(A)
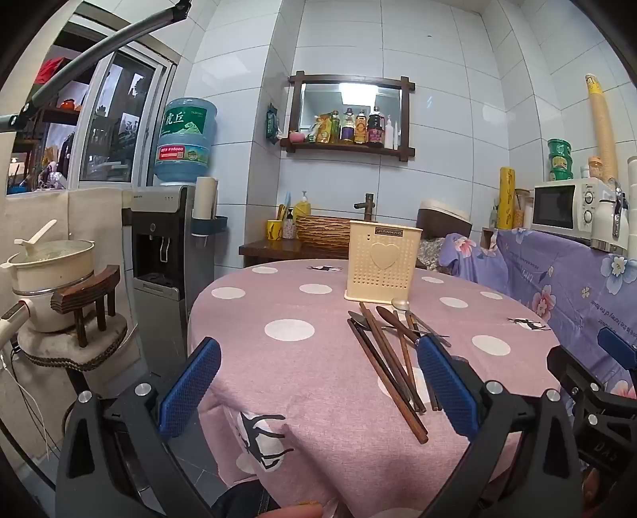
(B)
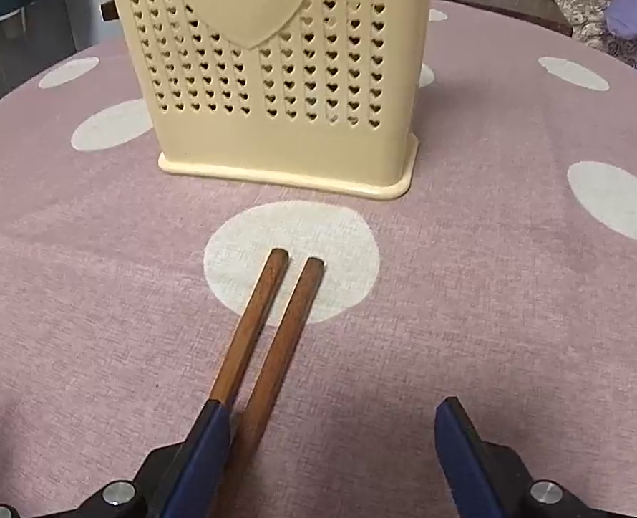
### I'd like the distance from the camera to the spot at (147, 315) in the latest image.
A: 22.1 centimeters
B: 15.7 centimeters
B

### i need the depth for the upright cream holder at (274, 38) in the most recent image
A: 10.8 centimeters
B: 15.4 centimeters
B

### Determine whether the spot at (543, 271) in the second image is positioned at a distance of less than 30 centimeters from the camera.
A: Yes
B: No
A

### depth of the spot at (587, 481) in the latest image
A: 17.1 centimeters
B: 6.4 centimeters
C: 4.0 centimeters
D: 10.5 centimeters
D

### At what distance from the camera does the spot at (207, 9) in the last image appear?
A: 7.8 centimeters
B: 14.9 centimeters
B

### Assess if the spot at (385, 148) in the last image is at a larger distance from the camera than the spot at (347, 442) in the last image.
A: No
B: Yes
B

